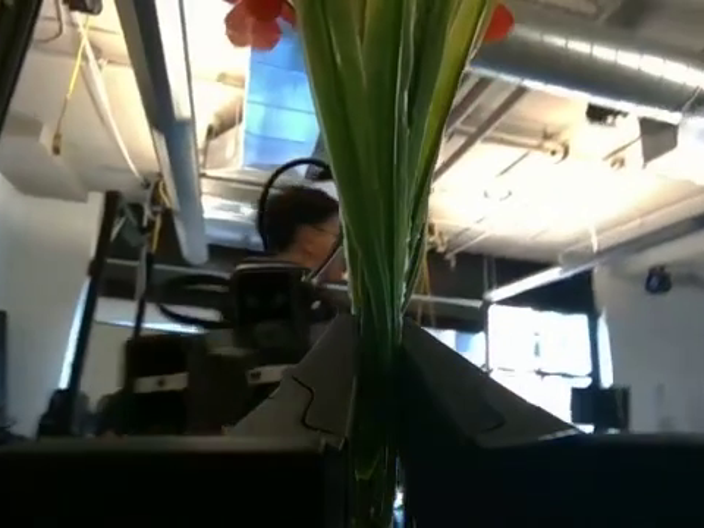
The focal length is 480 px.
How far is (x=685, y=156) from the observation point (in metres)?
2.45

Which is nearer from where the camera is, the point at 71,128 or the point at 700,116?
the point at 700,116

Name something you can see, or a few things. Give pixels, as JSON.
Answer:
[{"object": "blossoms", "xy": [254, 19]}]

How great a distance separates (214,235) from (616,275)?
13.064 feet

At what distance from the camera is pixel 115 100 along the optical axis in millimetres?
3047

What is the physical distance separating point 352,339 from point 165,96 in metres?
2.43

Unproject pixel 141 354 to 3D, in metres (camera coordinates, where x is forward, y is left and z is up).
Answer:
(0.299, 0.134, -0.057)

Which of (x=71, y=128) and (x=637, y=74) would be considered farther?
(x=71, y=128)

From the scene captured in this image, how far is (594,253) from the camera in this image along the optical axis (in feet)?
14.14

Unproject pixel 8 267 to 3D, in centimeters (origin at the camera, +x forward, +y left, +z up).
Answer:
(354.6, 262.8, -2.9)

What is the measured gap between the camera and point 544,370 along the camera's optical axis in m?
4.77

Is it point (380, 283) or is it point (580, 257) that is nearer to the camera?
point (380, 283)

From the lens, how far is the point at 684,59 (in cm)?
195.7

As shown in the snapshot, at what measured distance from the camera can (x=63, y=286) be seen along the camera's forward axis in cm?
364.0

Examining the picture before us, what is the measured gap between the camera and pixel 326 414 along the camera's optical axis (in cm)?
6.4

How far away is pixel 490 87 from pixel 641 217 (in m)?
1.97

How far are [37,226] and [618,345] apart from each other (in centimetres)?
531.7

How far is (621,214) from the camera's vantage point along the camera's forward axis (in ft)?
12.91
